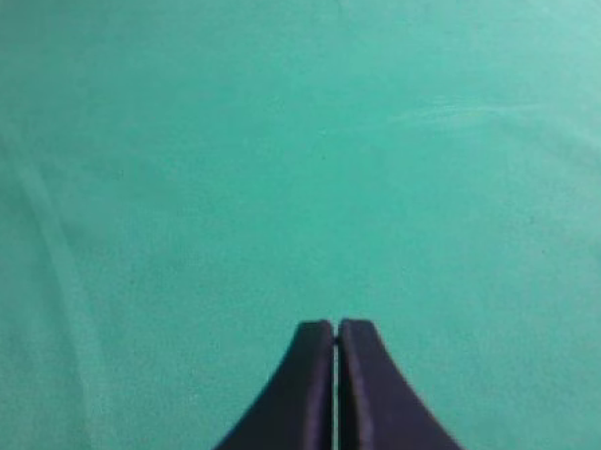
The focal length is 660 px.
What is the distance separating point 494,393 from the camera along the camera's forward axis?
258mm

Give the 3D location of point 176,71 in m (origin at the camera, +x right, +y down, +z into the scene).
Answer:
(-0.081, -0.100, 0.430)

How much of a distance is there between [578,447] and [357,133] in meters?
0.201

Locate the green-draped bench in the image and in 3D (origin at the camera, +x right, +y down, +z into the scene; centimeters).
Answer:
(234, 143), at (-3.8, -4.6, 37.5)

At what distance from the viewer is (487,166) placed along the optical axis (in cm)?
34.8

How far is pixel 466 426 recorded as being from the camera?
0.819ft

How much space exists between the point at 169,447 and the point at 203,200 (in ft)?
0.432

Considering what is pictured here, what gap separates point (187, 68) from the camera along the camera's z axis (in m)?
0.432

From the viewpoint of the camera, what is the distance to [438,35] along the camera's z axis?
1.460ft

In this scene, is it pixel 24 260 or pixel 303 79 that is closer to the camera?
pixel 24 260

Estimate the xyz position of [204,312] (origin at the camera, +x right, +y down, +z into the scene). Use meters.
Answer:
(-0.042, 0.039, 0.295)

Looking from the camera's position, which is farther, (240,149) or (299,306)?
(240,149)

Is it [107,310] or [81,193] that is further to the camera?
[81,193]

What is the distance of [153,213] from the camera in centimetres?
34.1

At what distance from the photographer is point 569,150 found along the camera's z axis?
0.354m

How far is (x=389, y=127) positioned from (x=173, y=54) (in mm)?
165

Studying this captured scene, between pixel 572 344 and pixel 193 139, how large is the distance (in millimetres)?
227

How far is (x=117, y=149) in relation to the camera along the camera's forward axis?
1.240 feet
